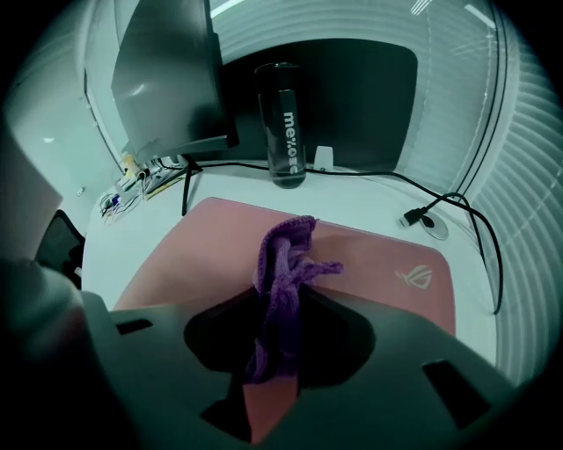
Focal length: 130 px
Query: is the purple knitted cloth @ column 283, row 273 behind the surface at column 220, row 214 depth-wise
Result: No.
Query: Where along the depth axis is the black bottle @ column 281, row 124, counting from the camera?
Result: It's 164mm away.
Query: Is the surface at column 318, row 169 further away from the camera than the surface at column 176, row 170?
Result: No.
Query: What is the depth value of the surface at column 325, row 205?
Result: Around 212mm.
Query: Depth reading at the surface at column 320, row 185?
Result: The camera is 250mm from the surface at column 320, row 185.
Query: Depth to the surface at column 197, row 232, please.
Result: Looks like 202mm.
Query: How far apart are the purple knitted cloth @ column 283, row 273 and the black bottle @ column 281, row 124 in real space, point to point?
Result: 191mm or so.
